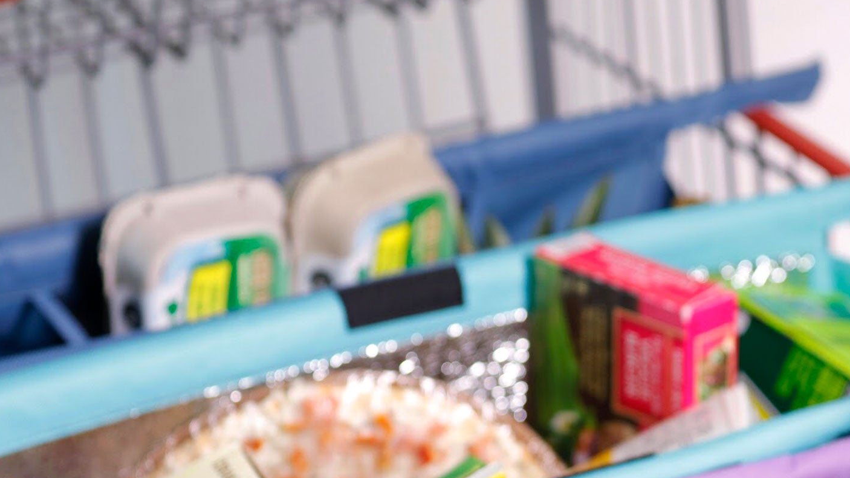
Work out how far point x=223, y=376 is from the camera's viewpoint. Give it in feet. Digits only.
4.5
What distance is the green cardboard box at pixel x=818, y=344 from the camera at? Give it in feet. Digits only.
4.7
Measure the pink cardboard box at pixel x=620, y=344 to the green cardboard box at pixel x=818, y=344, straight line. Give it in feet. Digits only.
0.4
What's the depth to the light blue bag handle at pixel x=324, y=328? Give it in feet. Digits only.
4.5
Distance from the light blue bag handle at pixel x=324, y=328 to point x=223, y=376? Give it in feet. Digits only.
0.2
